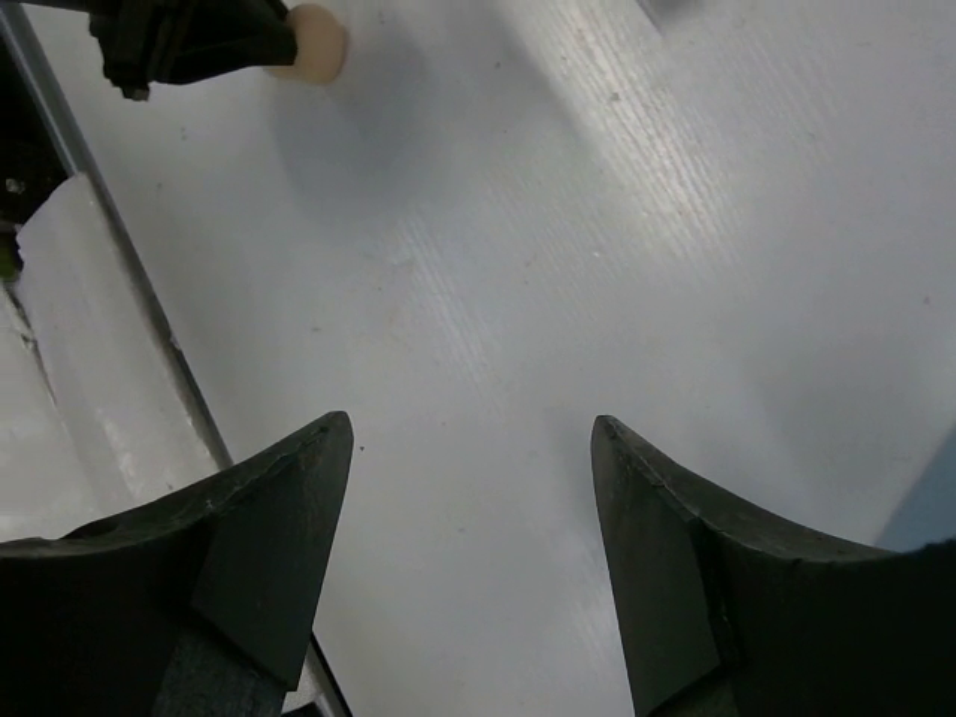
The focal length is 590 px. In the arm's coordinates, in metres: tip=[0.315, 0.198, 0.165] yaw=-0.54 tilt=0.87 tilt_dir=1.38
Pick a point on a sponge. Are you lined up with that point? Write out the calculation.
Sponge: at (320, 33)
Going straight down, the gripper lands at: (595, 374)
Gap right in the image ~ -0.145 m
Gap up in the image ~ 0.179 m
Image right, in the arm's axes = (cos(yaw), sin(yaw)) = (cos(-0.54), sin(-0.54)) = (0.858, -0.514)
Image up, in the arm's axes = (-sin(yaw), cos(yaw)) = (0.514, 0.858)
Move = gap right * image right + gap up * image up = -0.145 * (0.858, -0.514) + 0.179 * (0.514, 0.858) = (-0.032, 0.228) m
Target = tip + move = (0.315, 0.198) + (-0.032, 0.228) = (0.283, 0.426) m
Length of the move = sqrt((-0.032)**2 + 0.228**2) = 0.230 m
Lined up (within 0.02 m)? 0.230 >= 0.02, so no
